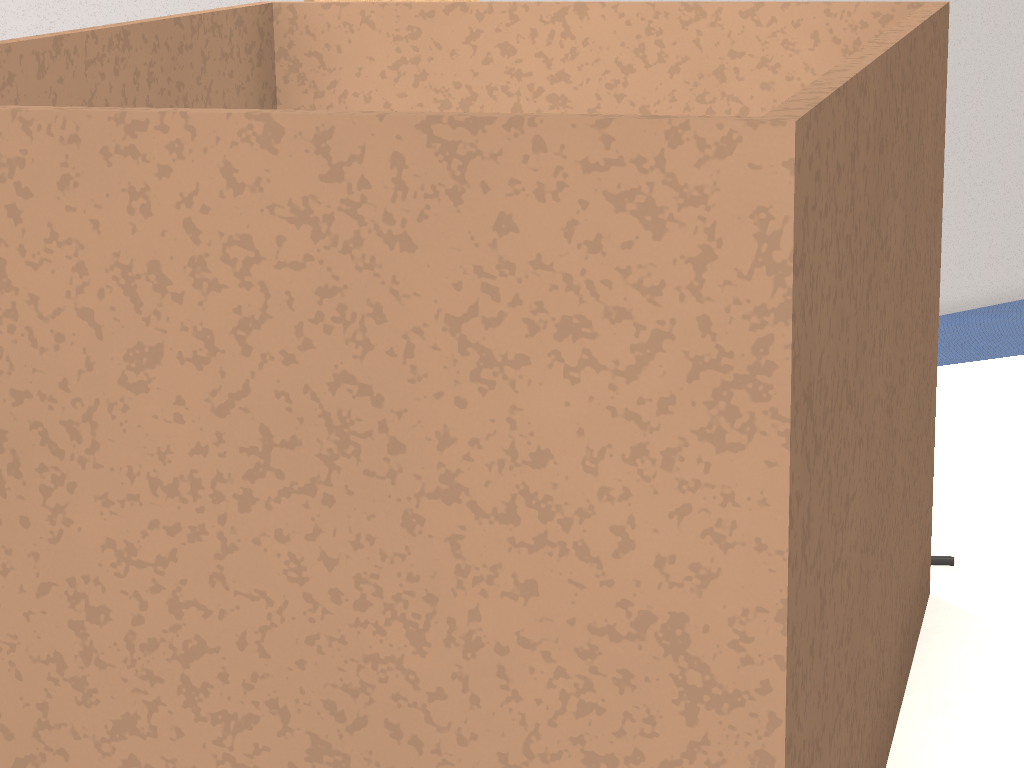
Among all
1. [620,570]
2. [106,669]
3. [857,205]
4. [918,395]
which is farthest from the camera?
[918,395]

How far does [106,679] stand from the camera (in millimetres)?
441

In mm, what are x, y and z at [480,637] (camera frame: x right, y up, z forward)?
(-6, -51, 415)

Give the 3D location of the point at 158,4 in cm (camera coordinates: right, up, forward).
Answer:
(-68.6, 73.6, 401.8)

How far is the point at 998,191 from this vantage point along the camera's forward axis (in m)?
5.605

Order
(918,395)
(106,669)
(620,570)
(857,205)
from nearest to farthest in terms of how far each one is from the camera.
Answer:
(620,570)
(106,669)
(857,205)
(918,395)

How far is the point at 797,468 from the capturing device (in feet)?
1.312

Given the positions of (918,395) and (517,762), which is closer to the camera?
(517,762)

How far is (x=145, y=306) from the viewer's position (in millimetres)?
418

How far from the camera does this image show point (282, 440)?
41.7 cm

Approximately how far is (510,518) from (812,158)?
0.091 meters

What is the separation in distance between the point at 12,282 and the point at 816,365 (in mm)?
165

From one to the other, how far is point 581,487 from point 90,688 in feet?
0.394

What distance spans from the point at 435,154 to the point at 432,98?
39.3cm

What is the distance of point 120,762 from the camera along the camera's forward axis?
445mm

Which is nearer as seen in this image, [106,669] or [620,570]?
[620,570]

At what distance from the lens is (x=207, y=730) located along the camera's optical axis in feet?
1.434

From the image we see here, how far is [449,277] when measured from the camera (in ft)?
1.309

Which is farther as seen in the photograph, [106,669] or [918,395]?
[918,395]

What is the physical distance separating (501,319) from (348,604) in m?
0.069

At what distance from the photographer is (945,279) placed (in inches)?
218.10

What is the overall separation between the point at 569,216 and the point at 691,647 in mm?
87

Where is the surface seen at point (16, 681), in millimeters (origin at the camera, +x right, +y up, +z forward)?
(-107, -64, 447)
